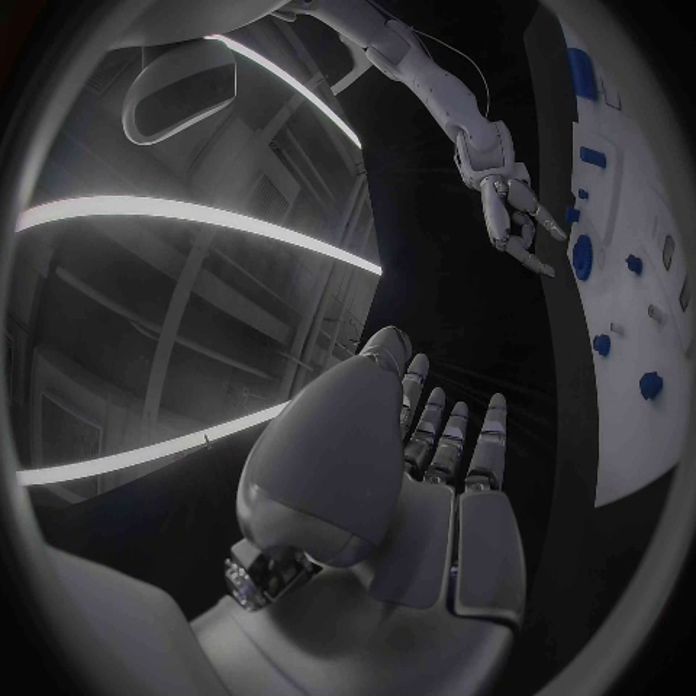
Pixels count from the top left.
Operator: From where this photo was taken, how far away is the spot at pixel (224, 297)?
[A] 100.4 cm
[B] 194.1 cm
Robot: B
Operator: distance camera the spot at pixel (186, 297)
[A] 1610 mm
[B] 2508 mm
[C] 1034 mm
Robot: A
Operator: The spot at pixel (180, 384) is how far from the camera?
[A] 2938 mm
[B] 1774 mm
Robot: B
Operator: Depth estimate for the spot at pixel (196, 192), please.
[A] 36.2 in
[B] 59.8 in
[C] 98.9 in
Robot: B
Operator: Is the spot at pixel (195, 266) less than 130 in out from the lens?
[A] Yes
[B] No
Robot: A
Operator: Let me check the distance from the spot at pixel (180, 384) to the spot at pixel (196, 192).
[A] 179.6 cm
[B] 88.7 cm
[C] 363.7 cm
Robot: A
